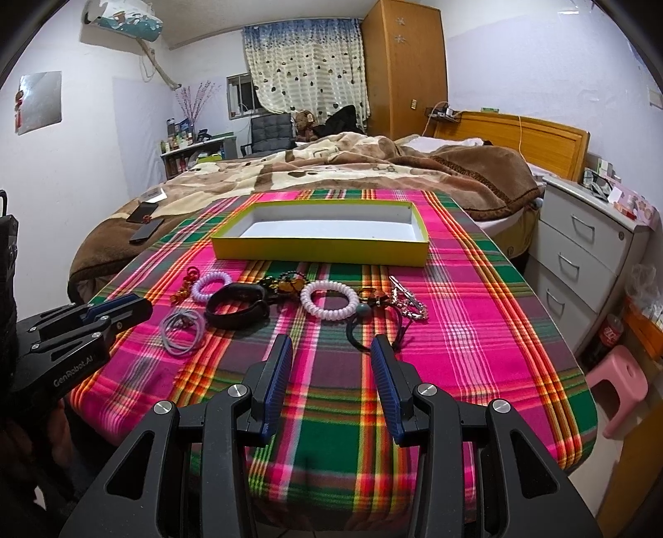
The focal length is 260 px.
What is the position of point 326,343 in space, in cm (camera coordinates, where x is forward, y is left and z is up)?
(20.2, 0.3, -5.3)

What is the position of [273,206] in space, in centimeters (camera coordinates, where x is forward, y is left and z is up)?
(43.1, 9.8, 12.5)

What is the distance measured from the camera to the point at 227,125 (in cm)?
229.6

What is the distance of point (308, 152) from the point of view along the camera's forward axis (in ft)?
4.494

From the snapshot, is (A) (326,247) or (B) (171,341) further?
(A) (326,247)

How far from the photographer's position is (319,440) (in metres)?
0.133

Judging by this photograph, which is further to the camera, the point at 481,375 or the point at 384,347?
the point at 481,375

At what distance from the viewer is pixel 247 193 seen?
828 millimetres

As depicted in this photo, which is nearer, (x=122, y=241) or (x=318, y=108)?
(x=122, y=241)

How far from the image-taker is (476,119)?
1.299 meters

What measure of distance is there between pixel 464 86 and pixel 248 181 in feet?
6.022

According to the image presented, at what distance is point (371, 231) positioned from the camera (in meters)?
0.371

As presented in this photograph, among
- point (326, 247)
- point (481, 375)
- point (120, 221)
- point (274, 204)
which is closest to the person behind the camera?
point (481, 375)

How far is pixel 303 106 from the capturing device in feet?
7.510

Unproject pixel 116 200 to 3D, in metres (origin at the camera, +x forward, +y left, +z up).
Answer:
(1.382, 1.638, 0.595)

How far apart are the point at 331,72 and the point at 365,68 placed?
37.1cm

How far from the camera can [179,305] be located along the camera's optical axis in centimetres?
25.2

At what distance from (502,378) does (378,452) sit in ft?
0.367

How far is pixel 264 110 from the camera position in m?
2.276

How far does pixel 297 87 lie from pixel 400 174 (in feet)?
6.942

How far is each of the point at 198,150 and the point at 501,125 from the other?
265.0 centimetres

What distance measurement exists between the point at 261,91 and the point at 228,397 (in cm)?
294.3

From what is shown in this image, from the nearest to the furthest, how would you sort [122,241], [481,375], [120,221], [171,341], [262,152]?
[481,375] → [171,341] → [122,241] → [120,221] → [262,152]
